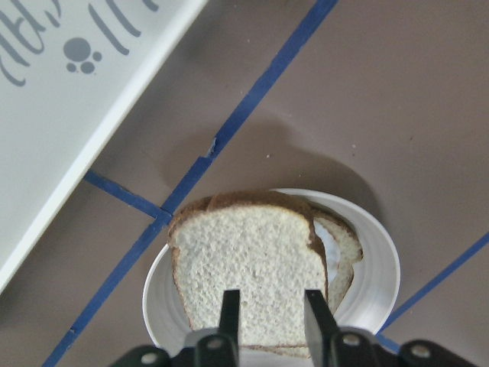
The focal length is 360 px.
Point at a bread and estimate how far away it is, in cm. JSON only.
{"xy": [250, 241], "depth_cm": 21.8}
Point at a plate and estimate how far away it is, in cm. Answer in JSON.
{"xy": [365, 307], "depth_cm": 30.3}
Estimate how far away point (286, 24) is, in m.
0.207
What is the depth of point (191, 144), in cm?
23.5
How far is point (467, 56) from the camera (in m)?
0.227
